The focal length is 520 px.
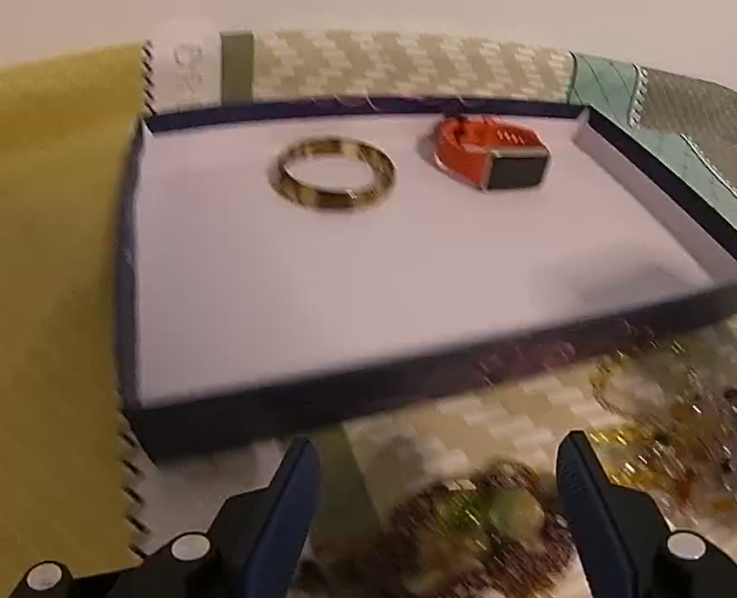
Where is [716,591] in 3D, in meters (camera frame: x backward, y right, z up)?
(-0.055, 0.050, -0.043)

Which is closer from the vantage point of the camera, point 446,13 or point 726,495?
point 726,495

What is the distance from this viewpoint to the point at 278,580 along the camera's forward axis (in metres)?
0.084

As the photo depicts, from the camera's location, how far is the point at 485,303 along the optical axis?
21.6cm

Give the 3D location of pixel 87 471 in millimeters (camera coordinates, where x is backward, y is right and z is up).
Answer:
(-145, -92, -54)

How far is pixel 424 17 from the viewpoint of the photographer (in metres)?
0.359

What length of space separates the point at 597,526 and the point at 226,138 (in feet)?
0.846

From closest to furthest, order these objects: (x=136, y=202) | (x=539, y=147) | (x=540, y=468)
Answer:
(x=540, y=468) → (x=136, y=202) → (x=539, y=147)

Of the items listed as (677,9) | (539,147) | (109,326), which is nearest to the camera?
(109,326)

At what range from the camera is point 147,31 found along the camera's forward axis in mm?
301

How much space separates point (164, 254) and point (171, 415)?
0.336 feet

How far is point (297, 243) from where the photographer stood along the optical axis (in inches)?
9.01

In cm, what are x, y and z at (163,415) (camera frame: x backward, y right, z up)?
(-13.2, -5.7, -3.1)

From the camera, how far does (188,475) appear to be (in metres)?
0.150

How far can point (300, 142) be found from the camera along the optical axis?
0.275m

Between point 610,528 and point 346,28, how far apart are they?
0.367m

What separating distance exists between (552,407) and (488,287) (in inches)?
2.48

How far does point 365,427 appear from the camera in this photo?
0.559 feet

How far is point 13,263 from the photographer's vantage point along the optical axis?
0.206 meters

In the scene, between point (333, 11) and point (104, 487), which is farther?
point (333, 11)

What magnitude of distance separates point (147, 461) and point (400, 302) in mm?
115

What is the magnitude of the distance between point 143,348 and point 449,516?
0.400ft

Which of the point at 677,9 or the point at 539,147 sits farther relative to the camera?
the point at 677,9
